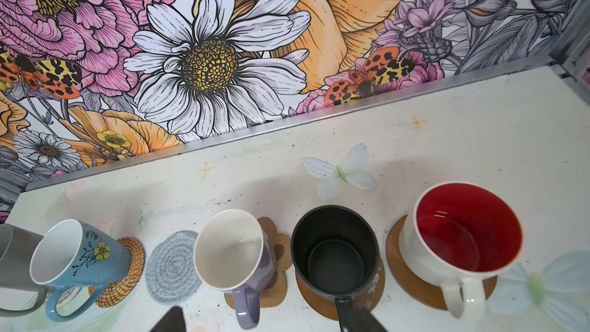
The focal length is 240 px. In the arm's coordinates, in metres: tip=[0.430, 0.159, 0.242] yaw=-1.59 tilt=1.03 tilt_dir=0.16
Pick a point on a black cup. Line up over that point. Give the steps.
Black cup: pixel (333, 249)
Spot straight below the gripper: (318, 329)
Gap right in the picture ≈ 0.031 m
Gap up in the picture ≈ 0.085 m
Picture right, in the arm's axes = (cos(yaw), sin(yaw)) = (cos(-1.59), sin(-1.59)) = (-0.019, -1.000)
Picture up, in the arm's axes = (-sin(yaw), cos(yaw)) = (1.000, -0.019)
Move = gap right * picture right + gap up * picture up = 0.031 * (-0.019, -1.000) + 0.085 * (1.000, -0.019) = (0.084, -0.033) m
New position = tip + move = (0.430, 0.159) + (0.084, -0.033) = (0.514, 0.126) m
Distance to move = sqrt(0.084^2 + (-0.033)^2) = 0.090 m
Already lined up (within 0.02 m)? 0.090 >= 0.02, so no
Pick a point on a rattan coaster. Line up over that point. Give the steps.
Rattan coaster: pixel (136, 268)
Spot straight below the gripper: (318, 329)
Gap right in the picture ≈ -0.293 m
Gap up in the picture ≈ 0.089 m
Picture right, in the arm's axes = (cos(yaw), sin(yaw)) = (cos(-1.59), sin(-1.59)) = (-0.019, -1.000)
Picture up, in the arm's axes = (-sin(yaw), cos(yaw)) = (1.000, -0.019)
Move = gap right * picture right + gap up * picture up = -0.293 * (-0.019, -1.000) + 0.089 * (1.000, -0.019) = (0.095, 0.291) m
New position = tip + move = (0.430, 0.159) + (0.095, 0.291) = (0.525, 0.450) m
Distance to move = sqrt(0.095^2 + 0.291^2) = 0.306 m
Already lined up (within 0.02 m)? 0.306 >= 0.02, so no
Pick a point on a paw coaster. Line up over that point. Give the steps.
Paw coaster: pixel (277, 290)
Spot straight below the gripper: (318, 329)
Gap right in the picture ≈ -0.051 m
Gap up in the picture ≈ 0.044 m
Picture right, in the arm's axes = (cos(yaw), sin(yaw)) = (cos(-1.59), sin(-1.59)) = (-0.019, -1.000)
Picture up, in the arm's axes = (-sin(yaw), cos(yaw)) = (1.000, -0.019)
Move = gap right * picture right + gap up * picture up = -0.051 * (-0.019, -1.000) + 0.044 * (1.000, -0.019) = (0.045, 0.050) m
New position = tip + move = (0.430, 0.159) + (0.045, 0.050) = (0.475, 0.209) m
Distance to move = sqrt(0.045^2 + 0.050^2) = 0.067 m
Already lined up (within 0.02 m)? 0.067 >= 0.02, so no
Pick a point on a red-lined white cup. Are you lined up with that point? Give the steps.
Red-lined white cup: pixel (464, 231)
Spot straight below the gripper: (318, 329)
Gap right in the picture ≈ 0.181 m
Gap up in the picture ≈ 0.089 m
Picture right, in the arm's axes = (cos(yaw), sin(yaw)) = (cos(-1.59), sin(-1.59)) = (-0.019, -1.000)
Picture up, in the arm's axes = (-sin(yaw), cos(yaw)) = (1.000, -0.019)
Move = gap right * picture right + gap up * picture up = 0.181 * (-0.019, -1.000) + 0.089 * (1.000, -0.019) = (0.086, -0.183) m
New position = tip + move = (0.430, 0.159) + (0.086, -0.183) = (0.516, -0.024) m
Distance to move = sqrt(0.086^2 + (-0.183)^2) = 0.202 m
Lined up (within 0.02 m)? 0.202 >= 0.02, so no
